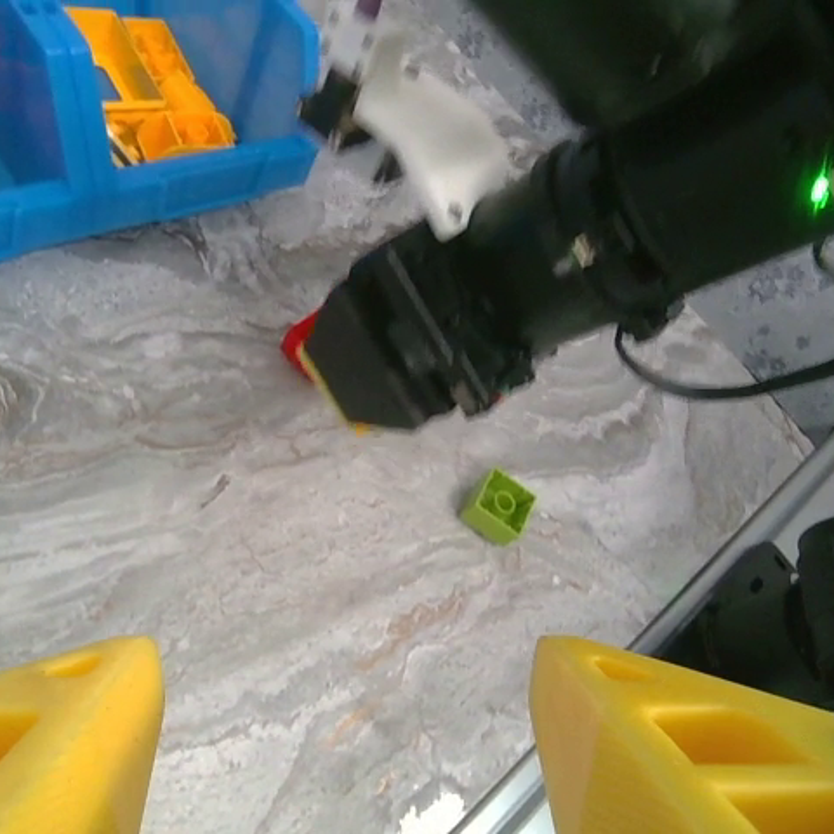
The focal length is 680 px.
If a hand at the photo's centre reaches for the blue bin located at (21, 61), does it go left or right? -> Left.
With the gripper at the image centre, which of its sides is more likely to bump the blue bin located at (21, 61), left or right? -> Left.
